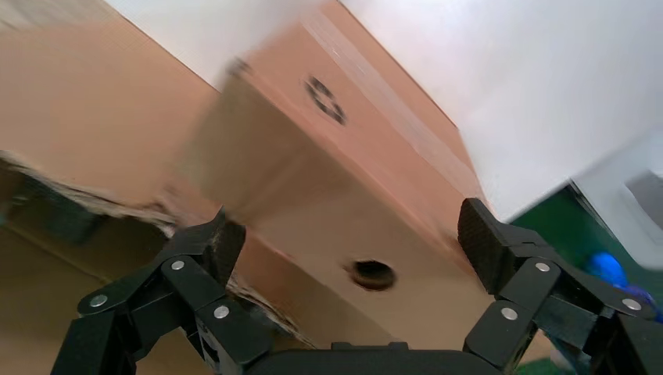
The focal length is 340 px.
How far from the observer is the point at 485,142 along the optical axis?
0.384 m

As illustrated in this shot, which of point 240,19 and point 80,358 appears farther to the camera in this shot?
point 240,19

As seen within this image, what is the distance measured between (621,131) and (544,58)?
139 mm

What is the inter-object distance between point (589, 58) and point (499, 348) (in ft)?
1.223

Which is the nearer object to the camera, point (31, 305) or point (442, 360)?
point (442, 360)

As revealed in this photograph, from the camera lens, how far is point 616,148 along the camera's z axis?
0.387 meters

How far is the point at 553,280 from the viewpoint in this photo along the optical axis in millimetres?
98

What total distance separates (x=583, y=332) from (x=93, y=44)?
1.126ft

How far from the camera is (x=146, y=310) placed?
9.6 cm

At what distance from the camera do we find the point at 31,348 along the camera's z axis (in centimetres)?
36.4

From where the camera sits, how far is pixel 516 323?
8.0cm

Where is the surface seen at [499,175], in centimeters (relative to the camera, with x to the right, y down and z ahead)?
(20.3, -2.0, 41.1)

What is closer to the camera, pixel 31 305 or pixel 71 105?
pixel 71 105

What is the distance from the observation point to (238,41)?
1.050ft

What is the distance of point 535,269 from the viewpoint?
0.102 meters

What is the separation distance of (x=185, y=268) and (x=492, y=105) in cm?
35.3

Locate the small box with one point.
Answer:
(337, 179)

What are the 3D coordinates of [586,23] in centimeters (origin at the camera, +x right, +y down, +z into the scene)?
(23.5, -15.6, 31.1)
